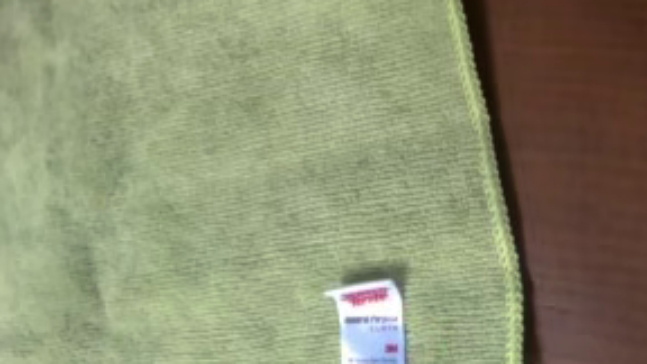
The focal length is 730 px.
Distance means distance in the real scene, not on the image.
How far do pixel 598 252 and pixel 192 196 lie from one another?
0.134 m

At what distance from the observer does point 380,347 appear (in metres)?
0.227

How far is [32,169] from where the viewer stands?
0.281 meters

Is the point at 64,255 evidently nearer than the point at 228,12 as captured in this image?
No

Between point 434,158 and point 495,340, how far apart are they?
5.7 centimetres

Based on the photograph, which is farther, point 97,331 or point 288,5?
point 97,331

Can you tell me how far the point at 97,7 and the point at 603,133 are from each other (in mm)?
180

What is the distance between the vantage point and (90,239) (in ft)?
0.886

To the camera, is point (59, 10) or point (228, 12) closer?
point (228, 12)

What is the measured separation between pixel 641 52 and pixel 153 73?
0.160m

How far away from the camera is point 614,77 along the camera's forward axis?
0.660 feet

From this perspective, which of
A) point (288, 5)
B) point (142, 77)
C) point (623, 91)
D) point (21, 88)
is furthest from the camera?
point (21, 88)

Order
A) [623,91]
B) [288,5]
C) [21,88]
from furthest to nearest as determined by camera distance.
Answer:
[21,88]
[288,5]
[623,91]

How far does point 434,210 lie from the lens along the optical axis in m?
0.220

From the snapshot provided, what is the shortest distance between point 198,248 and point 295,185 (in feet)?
0.138

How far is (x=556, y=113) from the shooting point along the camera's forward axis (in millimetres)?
207

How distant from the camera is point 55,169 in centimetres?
27.6

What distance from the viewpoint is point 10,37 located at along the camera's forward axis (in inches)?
11.28

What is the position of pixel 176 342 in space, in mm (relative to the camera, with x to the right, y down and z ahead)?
(-51, 56, 255)

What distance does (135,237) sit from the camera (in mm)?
263

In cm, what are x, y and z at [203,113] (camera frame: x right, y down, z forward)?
(-4.0, -2.3, 25.3)

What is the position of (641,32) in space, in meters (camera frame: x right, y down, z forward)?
(0.088, -0.041, 0.199)

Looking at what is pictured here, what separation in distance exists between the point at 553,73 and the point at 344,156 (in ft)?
0.224
